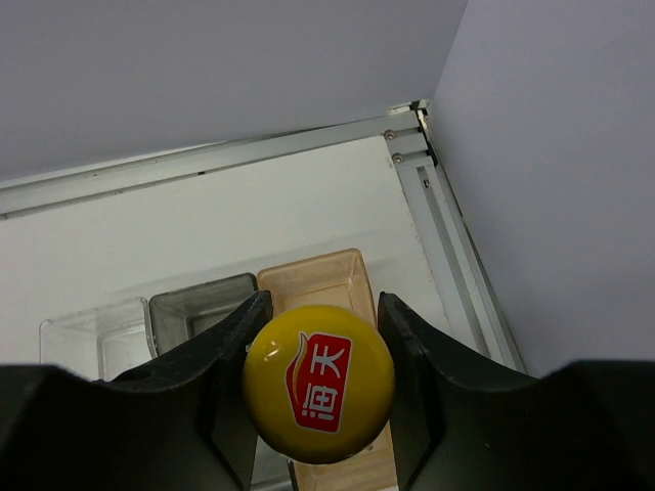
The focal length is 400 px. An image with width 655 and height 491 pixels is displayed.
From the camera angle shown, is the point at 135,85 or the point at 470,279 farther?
the point at 470,279

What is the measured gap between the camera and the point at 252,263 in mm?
370

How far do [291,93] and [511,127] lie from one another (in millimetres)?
197

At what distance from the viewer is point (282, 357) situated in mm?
81

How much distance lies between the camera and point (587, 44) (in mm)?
223

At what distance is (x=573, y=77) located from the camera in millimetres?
238

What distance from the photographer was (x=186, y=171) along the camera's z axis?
1.364 ft

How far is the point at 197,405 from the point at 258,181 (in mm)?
344

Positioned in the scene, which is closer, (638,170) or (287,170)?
(638,170)

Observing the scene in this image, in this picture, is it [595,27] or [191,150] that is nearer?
[595,27]

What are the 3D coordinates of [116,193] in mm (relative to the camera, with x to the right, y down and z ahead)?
(-210, -51, 406)

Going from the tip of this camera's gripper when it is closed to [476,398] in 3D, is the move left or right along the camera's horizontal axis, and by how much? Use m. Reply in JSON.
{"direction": "right", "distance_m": 0.019}

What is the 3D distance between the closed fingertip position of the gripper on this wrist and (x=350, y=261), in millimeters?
165

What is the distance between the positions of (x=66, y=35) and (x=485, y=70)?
0.312 meters

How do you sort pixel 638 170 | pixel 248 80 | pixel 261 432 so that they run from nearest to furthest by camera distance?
pixel 261 432, pixel 638 170, pixel 248 80

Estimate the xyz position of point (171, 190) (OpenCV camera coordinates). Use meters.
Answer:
(-0.150, -0.052, 0.395)

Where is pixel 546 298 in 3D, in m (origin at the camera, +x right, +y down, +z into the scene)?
(0.177, 0.043, 0.319)

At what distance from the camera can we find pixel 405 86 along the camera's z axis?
40.8cm

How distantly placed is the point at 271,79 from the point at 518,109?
20.6 cm

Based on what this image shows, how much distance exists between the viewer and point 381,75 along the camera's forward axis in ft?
1.267

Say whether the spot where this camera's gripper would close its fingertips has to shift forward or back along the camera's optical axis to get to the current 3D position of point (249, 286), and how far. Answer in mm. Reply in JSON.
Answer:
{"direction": "forward", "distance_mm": 153}

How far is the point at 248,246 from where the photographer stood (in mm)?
376

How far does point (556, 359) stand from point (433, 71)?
11.24 inches

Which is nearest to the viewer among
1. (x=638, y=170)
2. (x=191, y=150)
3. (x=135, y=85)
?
(x=638, y=170)

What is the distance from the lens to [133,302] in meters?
0.297

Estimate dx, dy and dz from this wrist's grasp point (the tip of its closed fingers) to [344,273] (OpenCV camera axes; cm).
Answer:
(1.6, 0.3, 17.7)

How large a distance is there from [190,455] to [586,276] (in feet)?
0.931
